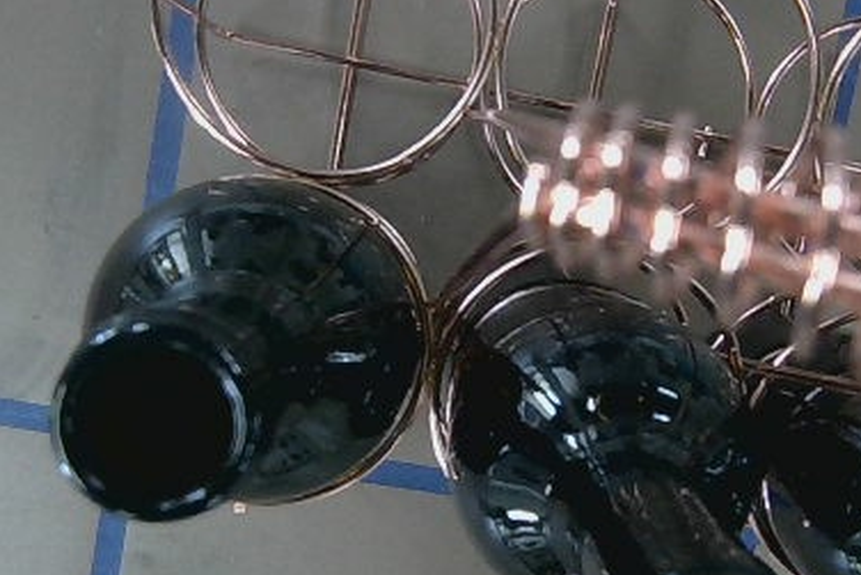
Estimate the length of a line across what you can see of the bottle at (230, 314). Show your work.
Physical span ≈ 7.1 cm
Edge pixels: (211, 181), (259, 503)
Apparent span = sqrt((259 - 211)^2 + (503 - 181)^2) = 326 px
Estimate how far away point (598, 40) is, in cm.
38.4
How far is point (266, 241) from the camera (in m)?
0.220
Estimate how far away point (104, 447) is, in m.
0.139
